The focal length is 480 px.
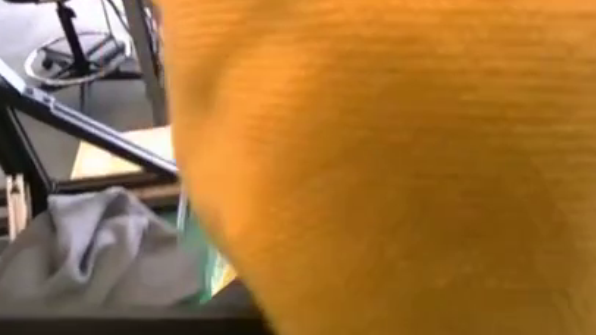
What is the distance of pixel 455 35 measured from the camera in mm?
49

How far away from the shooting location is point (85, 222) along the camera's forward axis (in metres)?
0.566

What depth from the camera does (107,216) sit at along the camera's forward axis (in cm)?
59.1

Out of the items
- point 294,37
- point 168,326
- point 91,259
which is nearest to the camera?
point 168,326

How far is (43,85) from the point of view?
2313mm

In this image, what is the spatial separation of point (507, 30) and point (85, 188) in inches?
29.83

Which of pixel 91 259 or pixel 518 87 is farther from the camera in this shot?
pixel 91 259

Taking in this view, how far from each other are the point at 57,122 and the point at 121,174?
0.184 meters

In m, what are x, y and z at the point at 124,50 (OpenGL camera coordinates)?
(-0.877, 0.591, -2.401)

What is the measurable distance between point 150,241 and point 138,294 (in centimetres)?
6.8

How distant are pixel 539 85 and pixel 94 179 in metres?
0.763

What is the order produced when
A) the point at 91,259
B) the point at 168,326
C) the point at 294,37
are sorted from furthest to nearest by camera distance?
1. the point at 91,259
2. the point at 294,37
3. the point at 168,326

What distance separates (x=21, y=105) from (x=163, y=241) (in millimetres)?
229

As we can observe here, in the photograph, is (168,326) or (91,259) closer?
(168,326)

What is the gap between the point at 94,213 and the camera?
22.89 inches

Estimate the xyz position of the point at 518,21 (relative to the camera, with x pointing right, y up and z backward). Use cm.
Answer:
(2.3, 1.5, -4.8)

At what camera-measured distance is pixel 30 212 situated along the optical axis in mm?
625

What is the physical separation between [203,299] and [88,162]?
322mm

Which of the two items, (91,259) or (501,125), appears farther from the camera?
(91,259)

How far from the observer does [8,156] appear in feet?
1.937

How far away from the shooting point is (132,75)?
2303mm

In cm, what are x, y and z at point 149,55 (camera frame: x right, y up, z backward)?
(-54.9, 41.6, -175.5)

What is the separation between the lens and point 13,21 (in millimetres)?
3005
